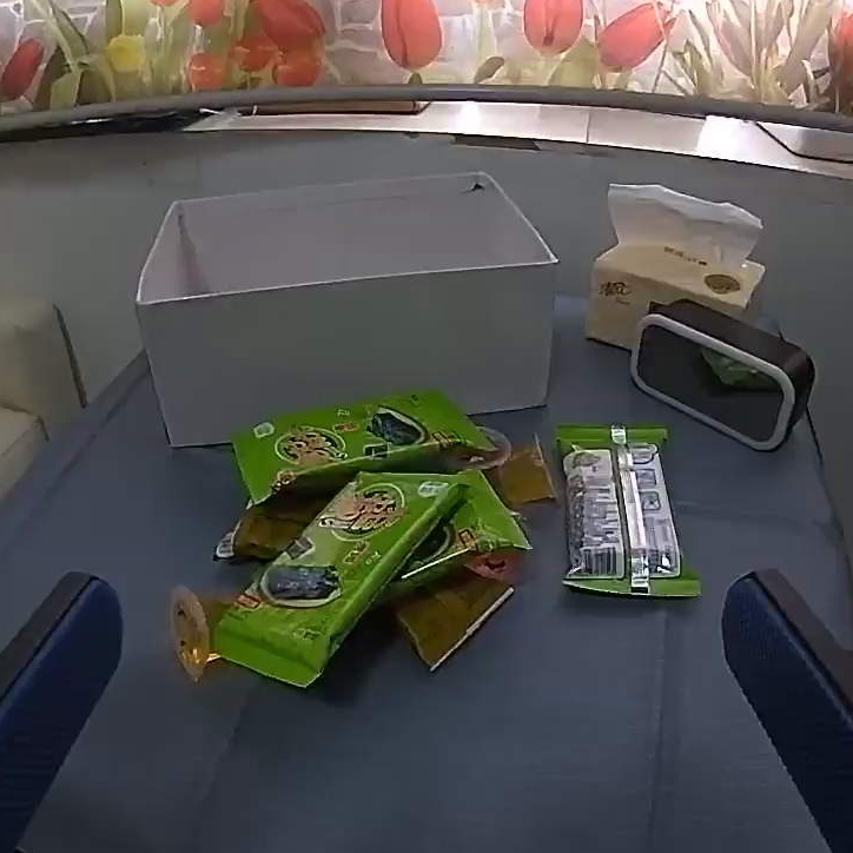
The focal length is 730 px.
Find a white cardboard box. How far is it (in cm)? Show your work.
Position in the image: (275, 303)
Edges: (139, 328), (554, 281)
Span in pixels = sqrt((554 - 139)^2 + (328 - 281)^2) = 418 px
Real span: about 28.2 cm
Distance = focal length * real span / span in pixels = 730 * 28.2 / 418 = 49.2 cm
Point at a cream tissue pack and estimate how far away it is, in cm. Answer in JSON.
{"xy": [680, 250], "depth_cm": 57.2}
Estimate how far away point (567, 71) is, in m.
0.673
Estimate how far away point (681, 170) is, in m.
0.696
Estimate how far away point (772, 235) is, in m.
0.700
